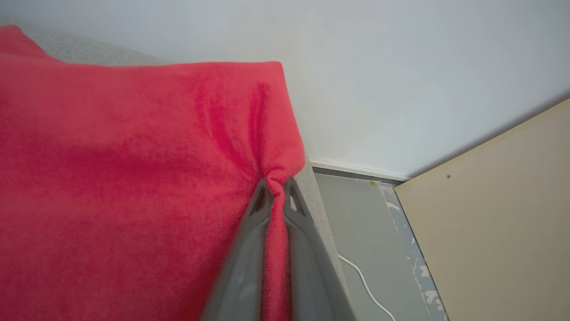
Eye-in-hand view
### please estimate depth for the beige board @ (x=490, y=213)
Approx. 563 mm

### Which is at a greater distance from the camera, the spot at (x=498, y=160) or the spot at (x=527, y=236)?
The spot at (x=498, y=160)

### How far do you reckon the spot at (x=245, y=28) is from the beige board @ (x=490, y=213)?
Approx. 722 mm

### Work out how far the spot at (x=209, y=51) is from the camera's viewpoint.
Approx. 312 mm

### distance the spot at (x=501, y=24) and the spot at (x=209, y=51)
Approx. 482 mm

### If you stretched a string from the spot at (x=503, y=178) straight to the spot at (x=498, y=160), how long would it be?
Approx. 50 mm

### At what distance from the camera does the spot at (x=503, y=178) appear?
Approx. 557 mm

